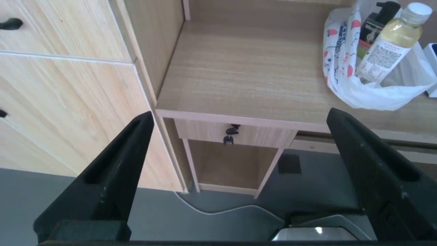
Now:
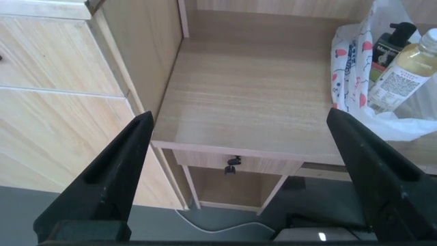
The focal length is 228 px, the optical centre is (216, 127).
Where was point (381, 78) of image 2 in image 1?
[367, 53]
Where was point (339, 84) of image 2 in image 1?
[329, 59]
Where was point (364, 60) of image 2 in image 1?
[353, 36]
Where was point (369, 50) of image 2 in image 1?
[357, 28]
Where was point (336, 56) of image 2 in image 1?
[328, 35]
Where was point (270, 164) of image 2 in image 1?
[265, 135]
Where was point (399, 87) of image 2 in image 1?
[383, 59]
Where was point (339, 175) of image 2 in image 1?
[330, 148]
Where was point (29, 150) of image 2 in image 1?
[38, 125]
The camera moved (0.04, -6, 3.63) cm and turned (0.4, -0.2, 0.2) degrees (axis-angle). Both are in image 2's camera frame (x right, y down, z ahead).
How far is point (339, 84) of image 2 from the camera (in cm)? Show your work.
Match in image 1: (329, 59)
Lens distortion: small
Without the rotation = (329, 59) rotated by (-0.4, 0.2, -0.2) degrees = (330, 60)
Shift in y = 60 − 84 = -24 px
Pixels from centre = 60 − 127 = -67 px
Depth = (focal length × move down − pixels from centre × move ahead) ÷ shift = (228 × (-6) − (-67) × 3.63) ÷ (-24) = (-1368 − (-243.21)) ÷ (-24) = -1124.79 ÷ (-24) = 46.9 cm
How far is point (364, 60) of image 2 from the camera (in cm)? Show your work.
Match in image 1: (353, 36)
Lens distortion: small
Without the rotation = (353, 36) rotated by (-0.4, 0.2, -0.2) degrees = (353, 37)
Shift in y = 37 − 60 = -23 px
Pixels from centre = 37 − 127 = -90 px
Depth = (focal length × move down − pixels from centre × move ahead) ÷ shift = (228 × (-6) − (-90) × 3.63) ÷ (-23) = (-1368 − (-326.7)) ÷ (-23) = -1041.3 ÷ (-23) = 45.3 cm
